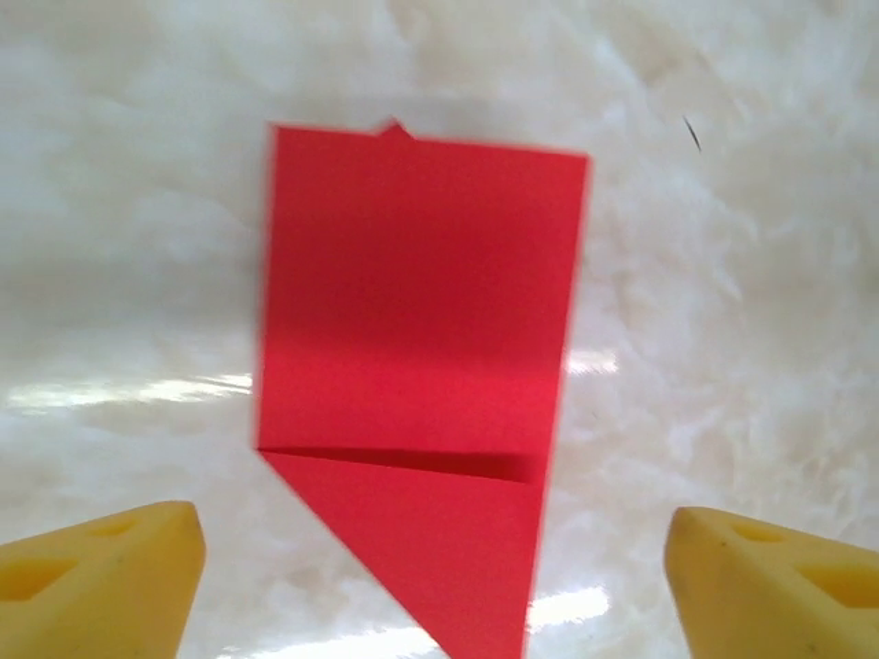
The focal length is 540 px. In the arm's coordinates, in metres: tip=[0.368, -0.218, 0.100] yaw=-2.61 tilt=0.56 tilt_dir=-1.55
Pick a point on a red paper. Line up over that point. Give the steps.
Red paper: pixel (422, 254)
Where the gripper would land: (356, 446)
Gap right in the picture ~ 0.021 m
Gap up in the picture ~ 0.064 m
Picture right, in the arm's axes = (cos(yaw), sin(yaw)) = (cos(-2.61), sin(-2.61)) = (-0.862, -0.507)
Picture up, in the arm's axes = (-sin(yaw), cos(yaw)) = (0.507, -0.862)
Move = gap right * picture right + gap up * picture up = 0.021 * (-0.862, -0.507) + 0.064 * (0.507, -0.862) = (0.014, -0.066) m
Target = tip + move = (0.368, -0.218) + (0.014, -0.066) = (0.382, -0.284) m
Length of the move = sqrt(0.014**2 + (-0.066)**2) = 0.067 m
Lined up to begin with (within 0.02 m)? 0.067 >= 0.02, so no
